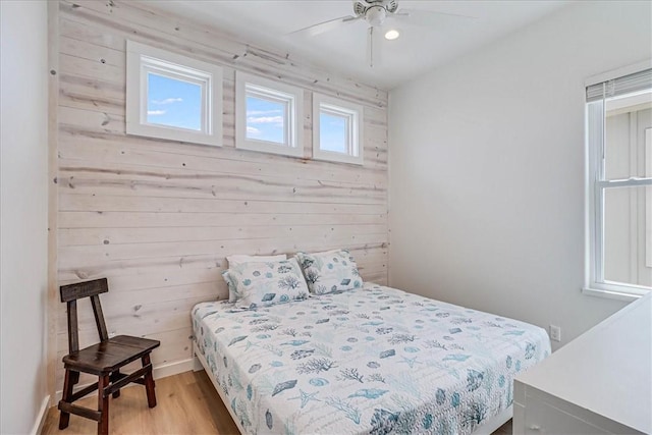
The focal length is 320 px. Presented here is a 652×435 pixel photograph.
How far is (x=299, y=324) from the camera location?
211 centimetres

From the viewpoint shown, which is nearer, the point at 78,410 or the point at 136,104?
the point at 78,410

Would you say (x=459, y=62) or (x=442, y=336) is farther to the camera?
(x=459, y=62)

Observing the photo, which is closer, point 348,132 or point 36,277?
point 36,277

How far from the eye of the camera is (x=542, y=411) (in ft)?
1.96

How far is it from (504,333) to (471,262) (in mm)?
1279

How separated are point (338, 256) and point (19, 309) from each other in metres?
2.34

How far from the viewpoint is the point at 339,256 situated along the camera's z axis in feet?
10.6

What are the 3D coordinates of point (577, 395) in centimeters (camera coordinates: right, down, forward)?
(46, 33, 58)

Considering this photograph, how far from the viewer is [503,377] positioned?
1.59 m

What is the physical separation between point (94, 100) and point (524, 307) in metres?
3.72

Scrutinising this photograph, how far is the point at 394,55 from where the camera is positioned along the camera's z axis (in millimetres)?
3152

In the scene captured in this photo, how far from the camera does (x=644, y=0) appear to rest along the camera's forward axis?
2080 millimetres

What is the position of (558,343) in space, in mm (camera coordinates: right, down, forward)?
(1814, 984, 2475)

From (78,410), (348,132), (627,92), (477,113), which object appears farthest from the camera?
(348,132)

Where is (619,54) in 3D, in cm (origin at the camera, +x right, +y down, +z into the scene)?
(203, -113, 220)

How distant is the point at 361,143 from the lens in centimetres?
373

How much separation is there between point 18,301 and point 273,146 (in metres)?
2.10

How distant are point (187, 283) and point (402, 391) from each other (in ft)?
6.46

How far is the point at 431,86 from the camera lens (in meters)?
3.49

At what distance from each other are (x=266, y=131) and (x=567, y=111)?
8.33 feet

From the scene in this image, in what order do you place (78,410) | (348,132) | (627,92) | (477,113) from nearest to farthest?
(78,410), (627,92), (477,113), (348,132)

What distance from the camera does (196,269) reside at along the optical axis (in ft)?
8.70
